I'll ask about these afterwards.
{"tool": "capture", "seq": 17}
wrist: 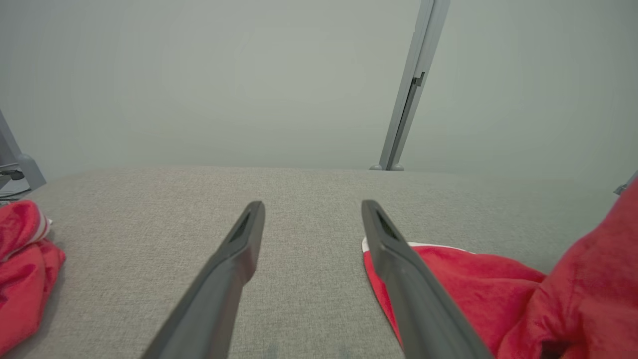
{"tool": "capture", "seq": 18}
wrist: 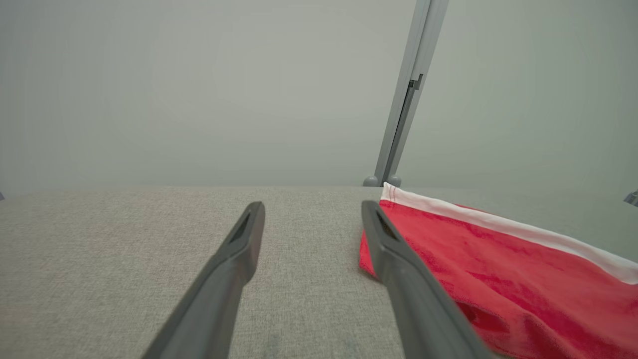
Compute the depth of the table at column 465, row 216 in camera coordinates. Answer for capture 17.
12.5 inches
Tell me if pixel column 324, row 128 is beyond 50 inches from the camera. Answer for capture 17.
No
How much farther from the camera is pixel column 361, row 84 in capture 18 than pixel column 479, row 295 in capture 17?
14.0 inches
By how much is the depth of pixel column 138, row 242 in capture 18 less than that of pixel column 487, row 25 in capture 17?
13.9 inches
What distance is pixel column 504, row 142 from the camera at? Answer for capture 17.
29.8 inches
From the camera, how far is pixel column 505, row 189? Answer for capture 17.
16.5 inches
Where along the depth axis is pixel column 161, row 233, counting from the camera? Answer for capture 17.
9.6 inches
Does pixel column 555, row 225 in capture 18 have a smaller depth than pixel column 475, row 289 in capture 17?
No
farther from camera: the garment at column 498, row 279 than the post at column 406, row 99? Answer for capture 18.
No
